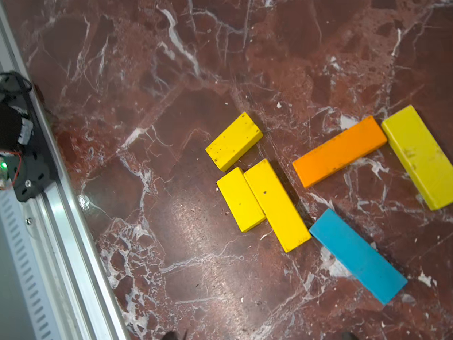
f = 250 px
- Give me the width of the blue bar near 357,257, please. [cm]
- 2.9 cm
- Estimate the distance between the camera and the blue bar near 357,257. [cm]
- 22.8 cm
